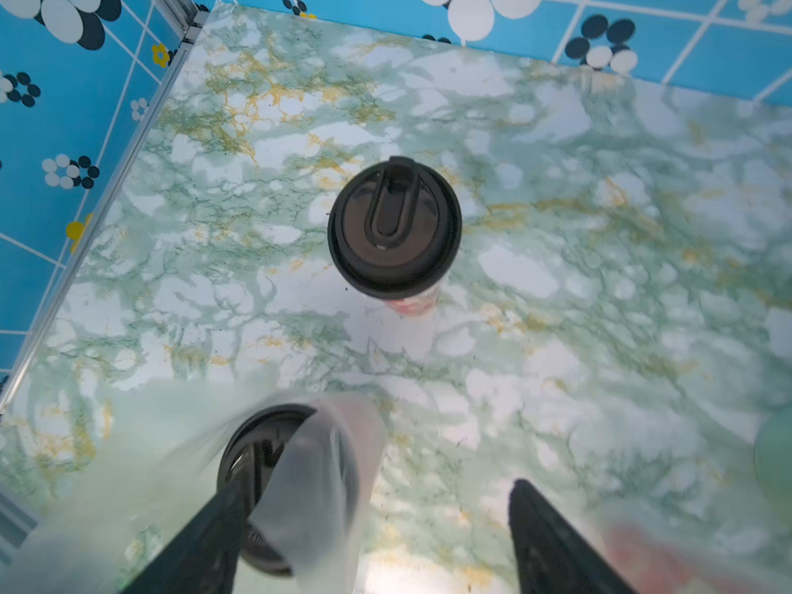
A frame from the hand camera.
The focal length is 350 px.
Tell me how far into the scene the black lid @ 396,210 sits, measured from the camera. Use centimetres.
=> The black lid @ 396,210 lies at roughly 21.6 centimetres from the camera.
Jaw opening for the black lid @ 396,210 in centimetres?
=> Measured across, the black lid @ 396,210 comes to 8.5 centimetres.
